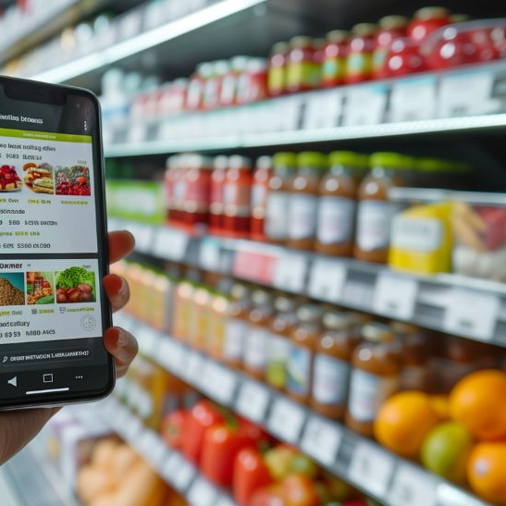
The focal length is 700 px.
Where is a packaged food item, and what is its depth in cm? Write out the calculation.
Location: (339, 203)
Edge pixels: (331, 255), (346, 151)
Size in pixels = √((346 − 331)² + (255 − 151)²) = 105 px
True size ≈ 13.5 cm
Distance from the camera = focal length × true size / size in pixels = 700 × 13.5 / 105 = 90.0 cm
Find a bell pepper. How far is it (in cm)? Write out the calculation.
Location: (198, 428)
Edge pixels: (186, 457), (209, 401)
Size in pixels = √((209 − 186)² + (457 − 401)²) = 61 px
True size ≈ 10.0 cm
Distance from the camera = focal length × true size / size in pixels = 700 × 10.0 / 61 = 114.8 cm
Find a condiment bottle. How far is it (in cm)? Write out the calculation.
Location: (372, 376)
Edge pixels: (359, 433), (383, 324)
Size in pixels = √((383 − 359)² + (433 − 324)²) = 112 px
True size ≈ 13.4 cm
Distance from the camera = focal length × true size / size in pixels = 700 × 13.4 / 112 = 83.8 cm
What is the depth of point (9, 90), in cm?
69.0
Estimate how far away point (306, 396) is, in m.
0.944
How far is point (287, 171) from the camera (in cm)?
100.9
